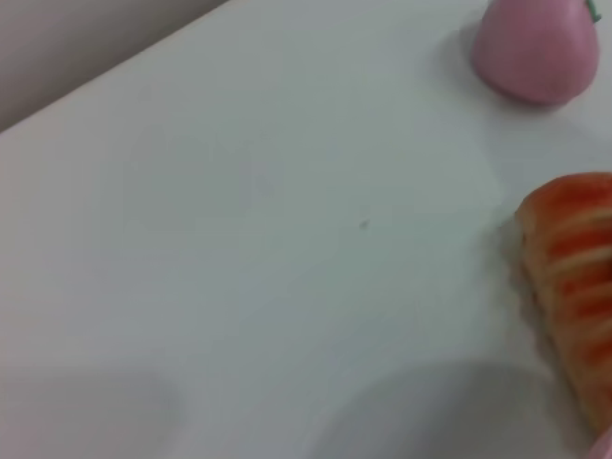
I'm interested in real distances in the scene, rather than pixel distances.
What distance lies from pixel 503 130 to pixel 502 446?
0.159 m

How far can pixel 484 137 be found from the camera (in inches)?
15.79

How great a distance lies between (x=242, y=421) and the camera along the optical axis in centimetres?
30.8

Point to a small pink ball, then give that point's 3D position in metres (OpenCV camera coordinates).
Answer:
(536, 32), at (0.107, -0.092, 0.389)

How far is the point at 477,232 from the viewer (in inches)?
14.56

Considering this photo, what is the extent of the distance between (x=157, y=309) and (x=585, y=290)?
0.166 m

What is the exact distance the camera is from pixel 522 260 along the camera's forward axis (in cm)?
36.4

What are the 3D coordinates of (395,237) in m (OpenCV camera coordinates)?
(0.039, 0.003, 0.362)

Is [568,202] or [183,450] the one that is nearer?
[183,450]

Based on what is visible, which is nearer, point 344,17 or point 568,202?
point 568,202

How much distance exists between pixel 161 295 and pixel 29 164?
0.274 ft

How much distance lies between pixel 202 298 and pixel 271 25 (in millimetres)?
159

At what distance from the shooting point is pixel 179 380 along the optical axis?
0.313m

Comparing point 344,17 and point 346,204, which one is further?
point 344,17

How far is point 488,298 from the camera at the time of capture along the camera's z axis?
0.352m

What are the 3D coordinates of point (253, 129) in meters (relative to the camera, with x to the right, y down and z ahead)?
(-0.024, -0.046, 0.383)

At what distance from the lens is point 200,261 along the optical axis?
34.2 centimetres

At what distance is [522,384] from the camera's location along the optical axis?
33.3cm

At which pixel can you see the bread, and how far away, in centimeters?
(600, 310), 31.5 centimeters
